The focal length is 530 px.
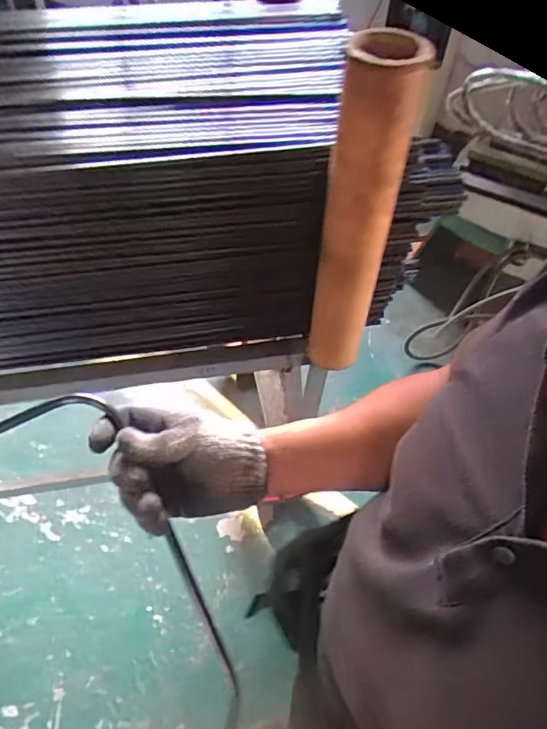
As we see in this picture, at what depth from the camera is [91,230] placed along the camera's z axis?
0.721 metres

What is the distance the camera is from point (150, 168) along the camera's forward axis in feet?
2.162

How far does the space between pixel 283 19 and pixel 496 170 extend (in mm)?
1195

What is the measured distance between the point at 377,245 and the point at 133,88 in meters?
0.478

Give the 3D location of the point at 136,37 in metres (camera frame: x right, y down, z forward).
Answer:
(-0.245, -0.585, 0.939)

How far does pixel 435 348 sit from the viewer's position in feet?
6.759

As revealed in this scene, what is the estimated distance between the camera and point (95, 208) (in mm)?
697

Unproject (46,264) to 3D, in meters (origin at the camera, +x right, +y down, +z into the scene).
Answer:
(-0.323, -0.143, 0.750)

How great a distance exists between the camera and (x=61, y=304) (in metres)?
0.818

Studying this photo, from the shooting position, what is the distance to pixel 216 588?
141.8 cm

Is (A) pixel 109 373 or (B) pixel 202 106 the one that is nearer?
(B) pixel 202 106

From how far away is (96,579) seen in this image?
1.453 meters

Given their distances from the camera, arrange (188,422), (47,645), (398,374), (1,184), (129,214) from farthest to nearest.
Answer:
(398,374) > (47,645) > (129,214) > (1,184) > (188,422)

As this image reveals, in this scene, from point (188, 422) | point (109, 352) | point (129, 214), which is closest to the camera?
point (188, 422)

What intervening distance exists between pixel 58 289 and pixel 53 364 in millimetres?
177

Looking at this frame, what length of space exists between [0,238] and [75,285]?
0.122m

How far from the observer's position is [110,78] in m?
0.846

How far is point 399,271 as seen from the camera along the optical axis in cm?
93.7

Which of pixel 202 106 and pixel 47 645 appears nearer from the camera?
pixel 202 106

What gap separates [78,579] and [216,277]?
1.054 meters

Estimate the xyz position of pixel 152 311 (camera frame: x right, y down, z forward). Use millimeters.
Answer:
(-200, -87, 867)

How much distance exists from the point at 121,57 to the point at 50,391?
56.8 centimetres

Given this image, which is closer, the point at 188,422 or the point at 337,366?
the point at 188,422
